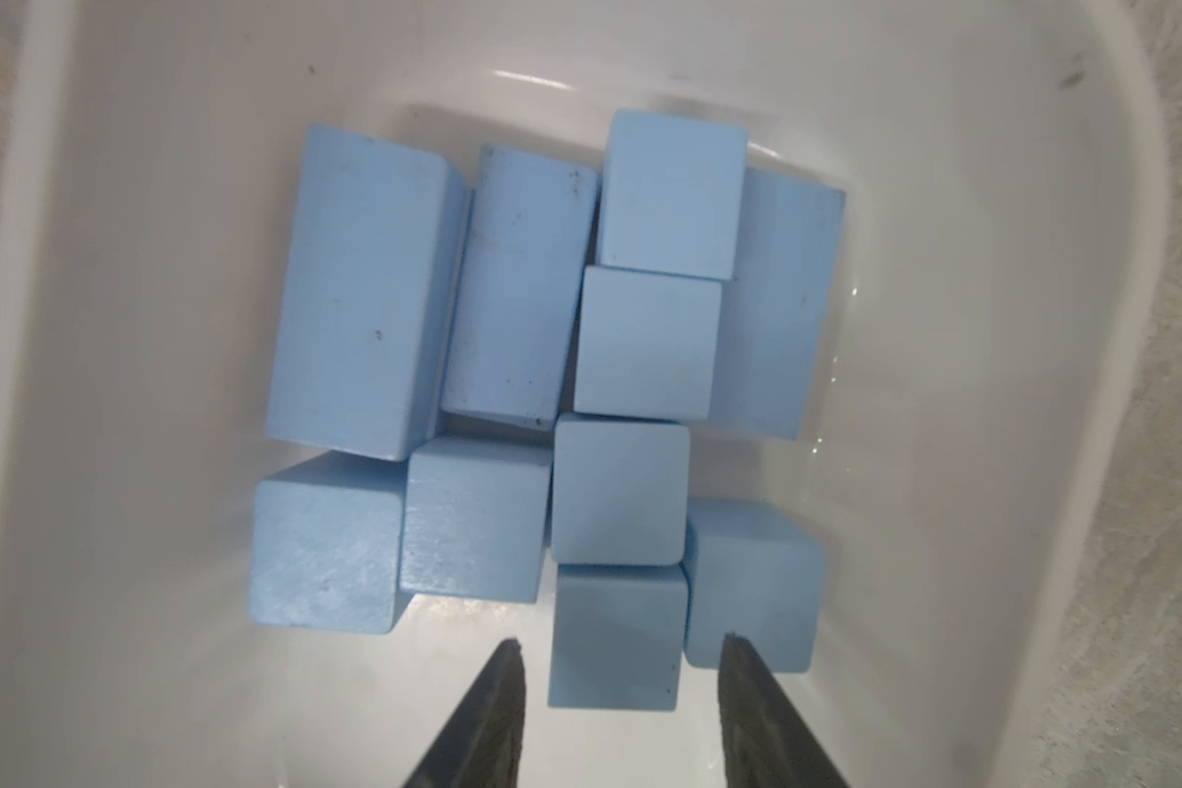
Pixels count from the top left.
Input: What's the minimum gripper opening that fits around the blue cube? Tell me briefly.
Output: The blue cube: about 2.9 cm.
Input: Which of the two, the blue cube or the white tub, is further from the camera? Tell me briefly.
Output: The more distant is the blue cube.
